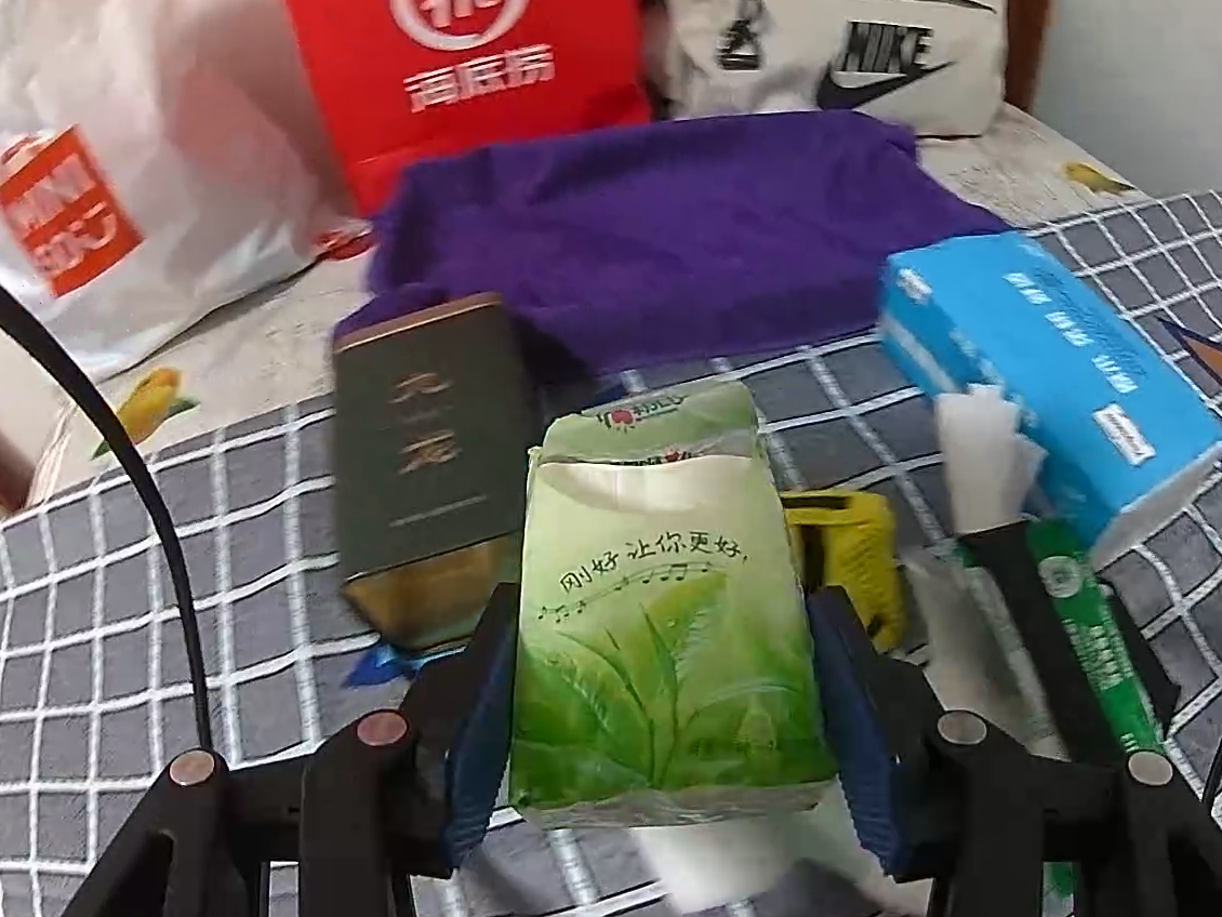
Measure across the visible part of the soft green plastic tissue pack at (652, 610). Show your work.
Physical size ≈ 4.7 cm
Edges: (517, 633), (801, 587)
Size in the image = √((801 − 517)² + (633 − 587)²) = 288 px
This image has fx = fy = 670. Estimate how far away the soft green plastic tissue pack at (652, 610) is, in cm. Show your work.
Depth = focal length × physical size ÷ size in the image = 670 × 4.7 ÷ 288 = 10.9 cm
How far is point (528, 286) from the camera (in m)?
0.356
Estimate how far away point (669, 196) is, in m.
0.416
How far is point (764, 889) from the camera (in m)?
0.164
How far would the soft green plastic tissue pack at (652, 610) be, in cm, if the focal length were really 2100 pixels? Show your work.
Depth = focal length × physical size ÷ size in the image = 2100 × 4.7 ÷ 288 = 34.3 cm
